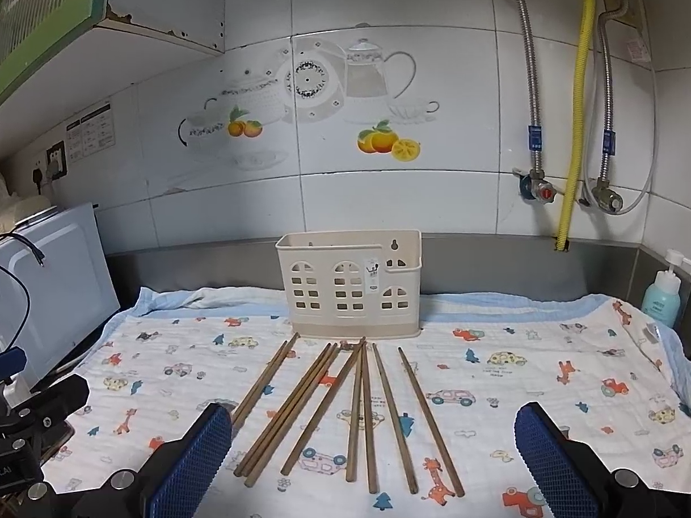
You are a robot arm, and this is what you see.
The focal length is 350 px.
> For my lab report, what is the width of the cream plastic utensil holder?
7.4 in
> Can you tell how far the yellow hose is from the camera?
15.1 in
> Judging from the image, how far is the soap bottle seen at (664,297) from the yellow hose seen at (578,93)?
13.4 in
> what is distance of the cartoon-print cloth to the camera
15.8 in
